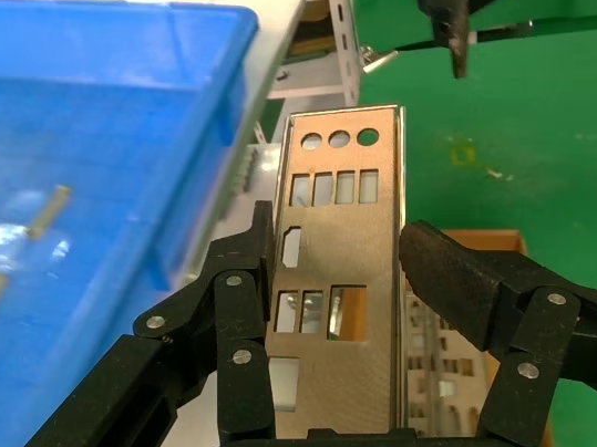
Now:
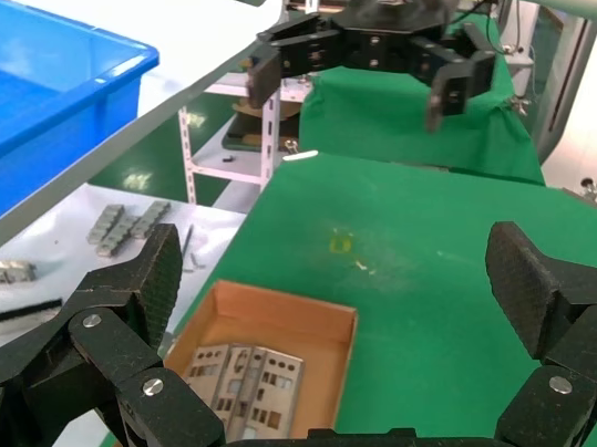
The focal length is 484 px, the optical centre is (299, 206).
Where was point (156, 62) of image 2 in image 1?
[256, 29]
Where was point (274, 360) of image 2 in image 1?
hidden
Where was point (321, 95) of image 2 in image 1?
out of view
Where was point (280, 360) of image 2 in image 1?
hidden
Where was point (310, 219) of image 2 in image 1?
[419, 133]
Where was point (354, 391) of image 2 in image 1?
hidden
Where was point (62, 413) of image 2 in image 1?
on the gripper
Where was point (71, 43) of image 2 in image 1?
[154, 31]
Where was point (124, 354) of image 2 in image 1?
on the gripper
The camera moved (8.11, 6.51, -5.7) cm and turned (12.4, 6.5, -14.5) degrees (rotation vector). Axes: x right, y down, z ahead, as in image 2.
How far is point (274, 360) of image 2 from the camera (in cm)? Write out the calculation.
Same point in image 1: hidden, so can't triangulate
Depth by eye ~ 54.4 cm
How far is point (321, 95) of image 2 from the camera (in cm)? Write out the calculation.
Same point in image 1: out of view, so can't triangulate
Depth by eye ~ 142.0 cm
